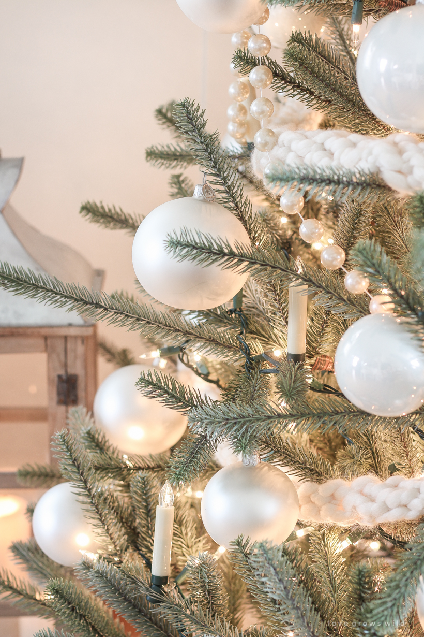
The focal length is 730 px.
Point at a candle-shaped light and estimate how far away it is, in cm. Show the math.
Pixel: (163, 540)
Edge pixels: (156, 603), (168, 481)
Size in the image = sqrt((168 - 156)^2 + (603 - 481)^2) = 123 px
Real size ≈ 9.0 cm
Distance from the camera = focal length * real size / size in the image = 730 * 9.0 / 123 = 53.4 cm
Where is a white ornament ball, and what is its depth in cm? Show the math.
Pixel: (185, 272)
Edge pixels: (178, 199), (194, 309)
Size in the image = sqrt((194 - 178)^2 + (309 - 199)^2) = 111 px
Real size ≈ 7.4 cm
Distance from the camera = focal length * real size / size in the image = 730 * 7.4 / 111 = 48.7 cm
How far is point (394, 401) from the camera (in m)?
0.421
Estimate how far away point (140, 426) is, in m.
0.688
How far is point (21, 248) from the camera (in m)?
0.781
